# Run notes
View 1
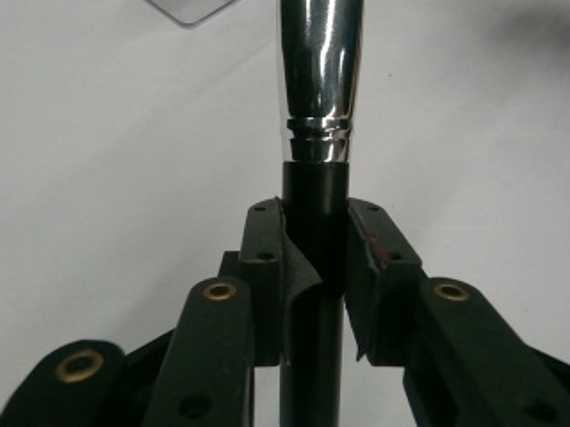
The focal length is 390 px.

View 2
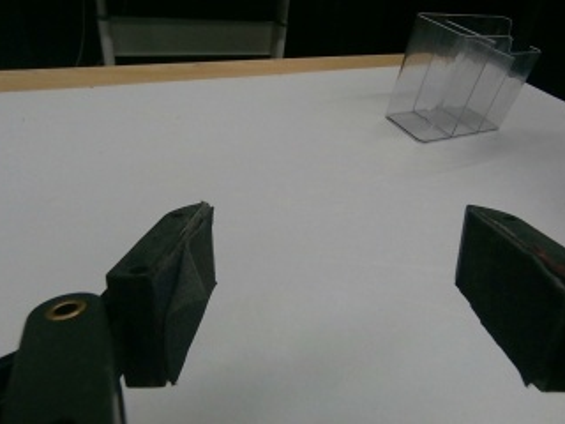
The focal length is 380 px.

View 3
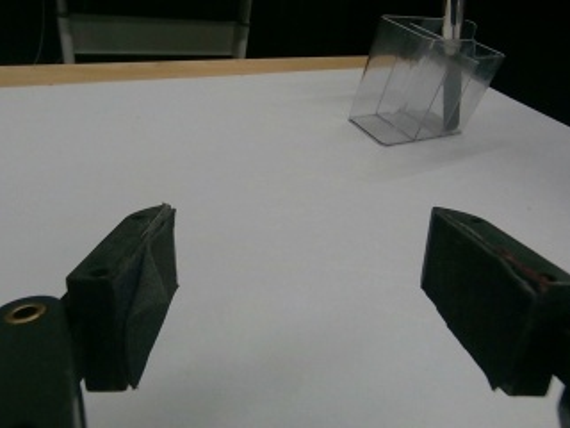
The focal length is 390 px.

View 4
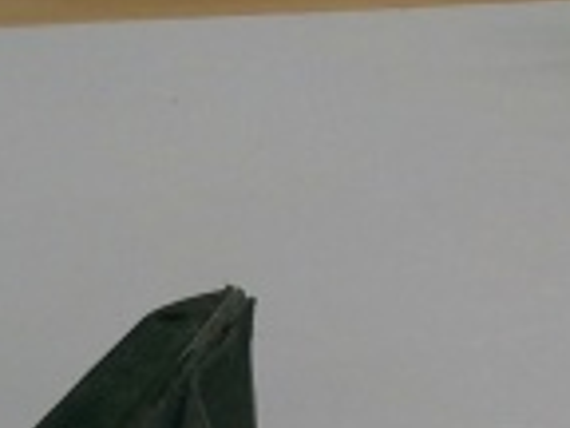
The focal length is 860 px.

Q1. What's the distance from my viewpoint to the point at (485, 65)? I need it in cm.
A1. around 42.0 centimeters

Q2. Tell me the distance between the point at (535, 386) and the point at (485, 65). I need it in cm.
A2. around 22.0 centimeters

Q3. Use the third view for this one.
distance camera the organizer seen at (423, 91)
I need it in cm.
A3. around 35.7 centimeters

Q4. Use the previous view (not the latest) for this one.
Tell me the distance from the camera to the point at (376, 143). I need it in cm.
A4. around 38.4 centimeters

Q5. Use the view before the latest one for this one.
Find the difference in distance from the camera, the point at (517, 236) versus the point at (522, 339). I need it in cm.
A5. around 23.9 centimeters

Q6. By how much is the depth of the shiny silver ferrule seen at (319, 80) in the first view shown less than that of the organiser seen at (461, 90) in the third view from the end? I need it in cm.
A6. 26.7 centimeters

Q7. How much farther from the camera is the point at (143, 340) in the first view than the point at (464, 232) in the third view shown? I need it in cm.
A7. 7.7 centimeters

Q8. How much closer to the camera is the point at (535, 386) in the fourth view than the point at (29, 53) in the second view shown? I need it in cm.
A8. 119.3 centimeters

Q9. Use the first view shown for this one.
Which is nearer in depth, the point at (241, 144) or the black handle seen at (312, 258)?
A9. the black handle seen at (312, 258)

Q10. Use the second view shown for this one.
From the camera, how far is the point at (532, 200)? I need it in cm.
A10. around 31.9 centimeters

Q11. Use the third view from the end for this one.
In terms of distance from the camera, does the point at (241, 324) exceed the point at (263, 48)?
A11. no

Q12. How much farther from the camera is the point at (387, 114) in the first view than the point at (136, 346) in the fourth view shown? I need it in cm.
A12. 15.5 centimeters

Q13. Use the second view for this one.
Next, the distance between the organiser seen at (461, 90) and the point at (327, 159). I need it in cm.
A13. around 14.5 centimeters

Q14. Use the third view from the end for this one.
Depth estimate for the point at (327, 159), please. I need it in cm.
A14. around 32.4 centimeters

